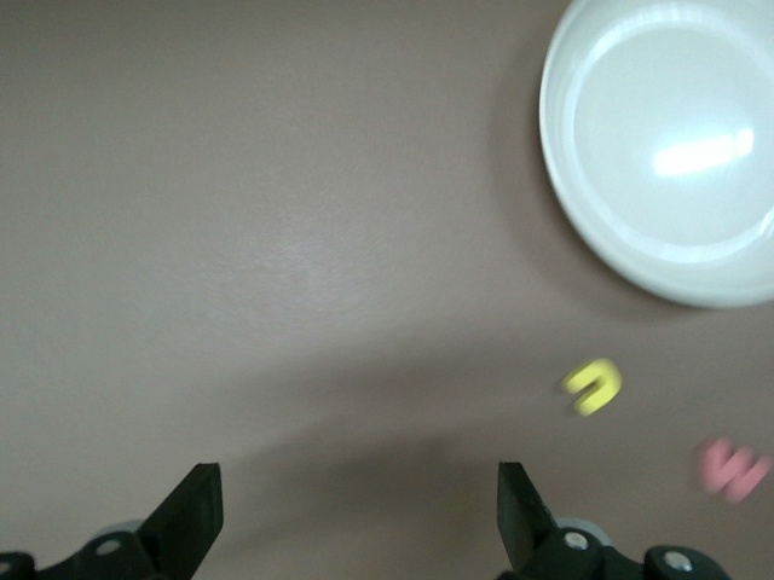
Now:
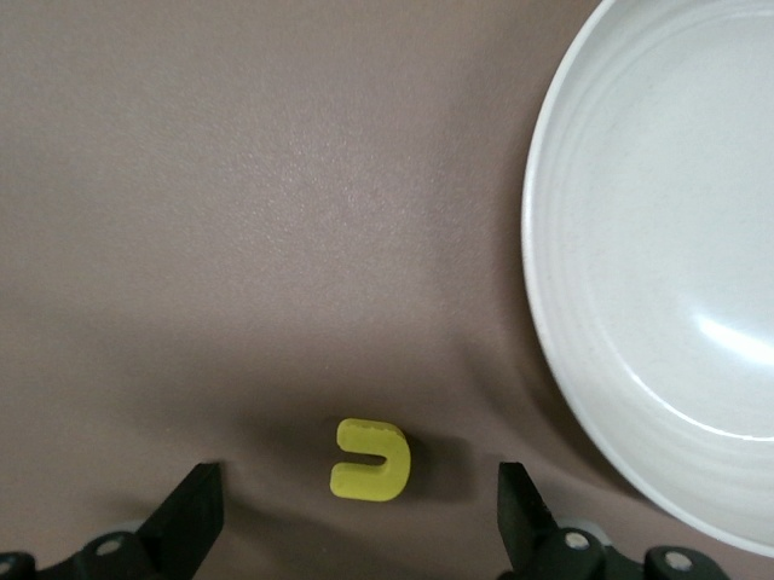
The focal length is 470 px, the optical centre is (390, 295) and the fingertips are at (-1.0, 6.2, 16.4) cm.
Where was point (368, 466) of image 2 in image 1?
[594, 388]
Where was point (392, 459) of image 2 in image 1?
[604, 378]
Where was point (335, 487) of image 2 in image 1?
[587, 409]
